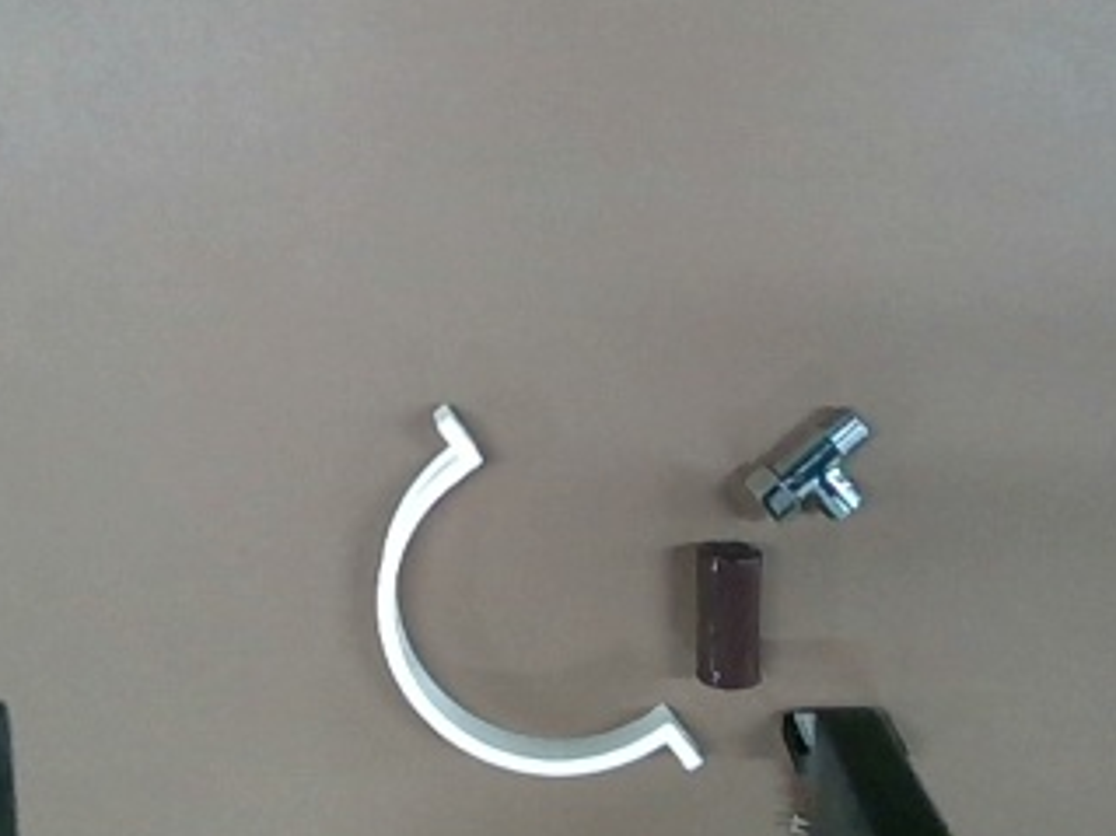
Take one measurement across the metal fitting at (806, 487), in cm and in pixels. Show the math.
Physical size ≈ 5.7 cm
Edges: (772, 516), (869, 436)
Apparent size = √((869 − 772)² + (516 − 436)²) = 126 px
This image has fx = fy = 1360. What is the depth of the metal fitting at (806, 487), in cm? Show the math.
Distance = focal length × physical size ÷ apparent size = 1360 × 5.7 ÷ 126 = 61.5 cm
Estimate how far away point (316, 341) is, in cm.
61.3
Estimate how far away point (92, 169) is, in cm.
60.3
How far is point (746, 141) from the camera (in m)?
0.611
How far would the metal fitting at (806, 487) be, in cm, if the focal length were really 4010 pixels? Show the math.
Distance = focal length × physical size ÷ apparent size = 4010 × 5.7 ÷ 126 = 181.4 cm
